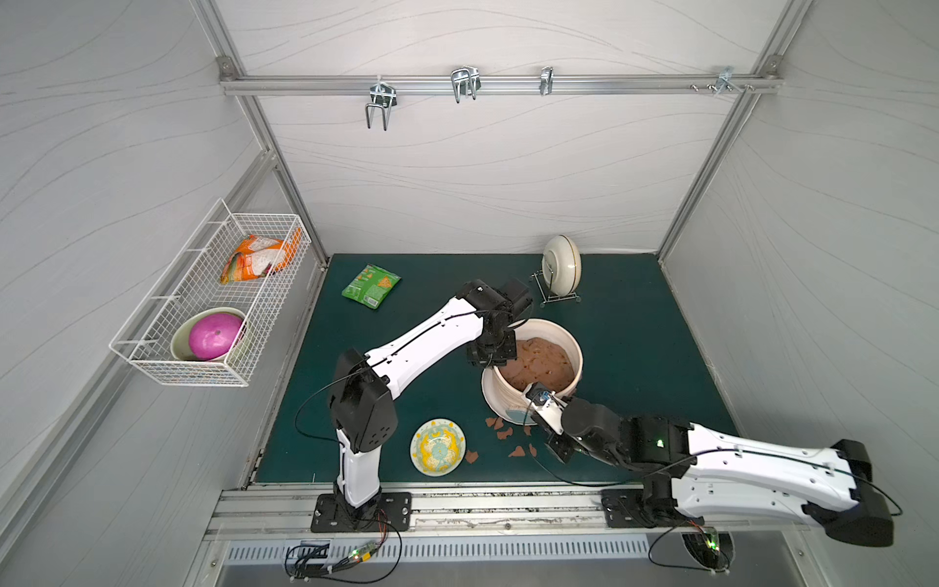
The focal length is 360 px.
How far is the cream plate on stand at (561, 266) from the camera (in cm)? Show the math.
Endpoints: (561, 235), (561, 297)
Real size ≈ 17.7 cm
Size in the image = 297 − 235 = 62 px
Depth = focal length × real size ÷ size in the image = 360 × 17.7 ÷ 62 = 102.8 cm
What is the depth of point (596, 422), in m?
0.509
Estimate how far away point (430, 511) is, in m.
0.764
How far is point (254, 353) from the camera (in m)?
0.622
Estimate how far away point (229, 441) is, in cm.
79.5
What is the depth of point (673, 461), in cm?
48.4
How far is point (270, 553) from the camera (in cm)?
70.7
